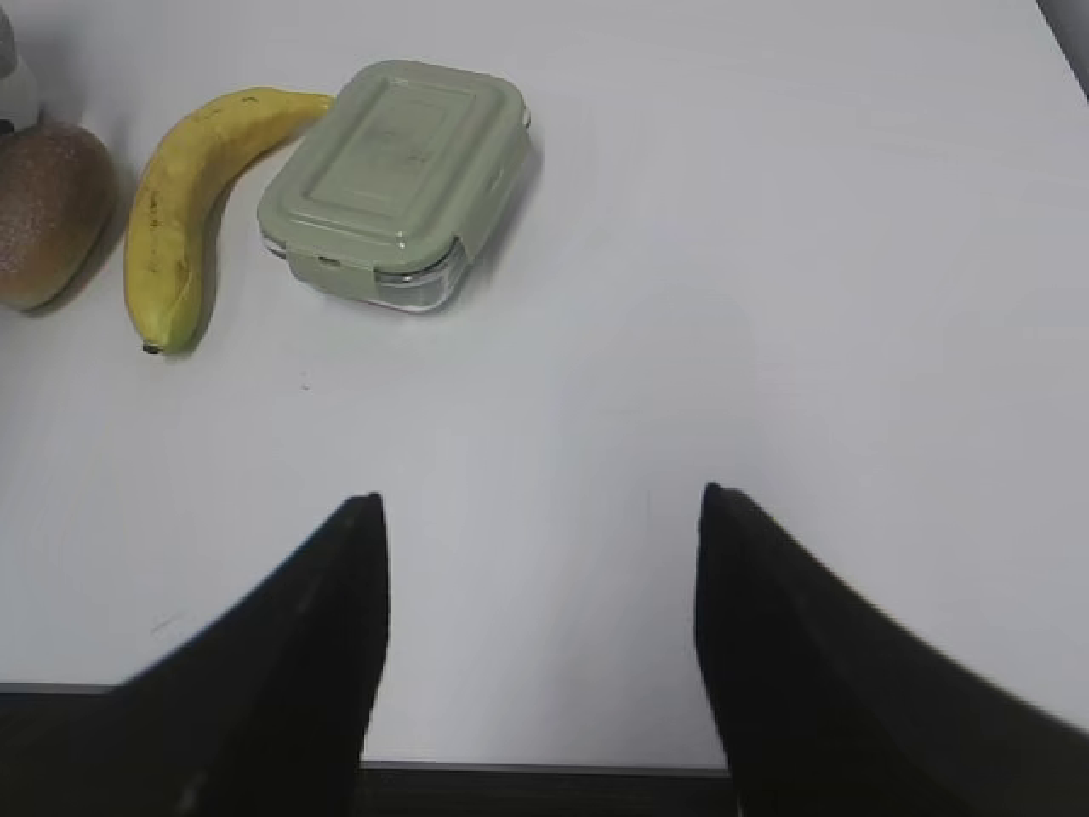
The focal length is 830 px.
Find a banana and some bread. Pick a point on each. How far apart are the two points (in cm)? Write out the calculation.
Banana: pixel (222, 137), depth: about 47.5 cm
Bread: pixel (58, 182), depth: about 42.7 cm
Offset across the image: about 7.4 cm
Depth offset = 47.5 - 42.7 = 4.8 cm
Total distance = sqrt(offset across the image^2 + depth offset^2) = sqrt(7.4^2 + 4.8^2) = 8.8 cm
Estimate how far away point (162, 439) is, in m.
0.40
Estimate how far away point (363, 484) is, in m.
0.38
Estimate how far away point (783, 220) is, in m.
0.46
